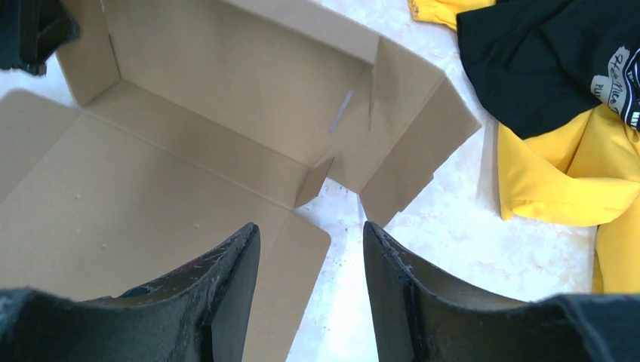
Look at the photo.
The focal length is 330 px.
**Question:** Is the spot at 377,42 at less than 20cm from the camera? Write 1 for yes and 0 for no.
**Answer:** 0

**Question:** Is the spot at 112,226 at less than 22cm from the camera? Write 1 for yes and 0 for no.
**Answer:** 0

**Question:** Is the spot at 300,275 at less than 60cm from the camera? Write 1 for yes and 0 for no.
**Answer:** 1

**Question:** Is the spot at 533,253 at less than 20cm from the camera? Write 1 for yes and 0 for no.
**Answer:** 0

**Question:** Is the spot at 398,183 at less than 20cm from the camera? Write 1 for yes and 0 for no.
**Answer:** 0

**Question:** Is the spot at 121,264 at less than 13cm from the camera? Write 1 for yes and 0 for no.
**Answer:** 0

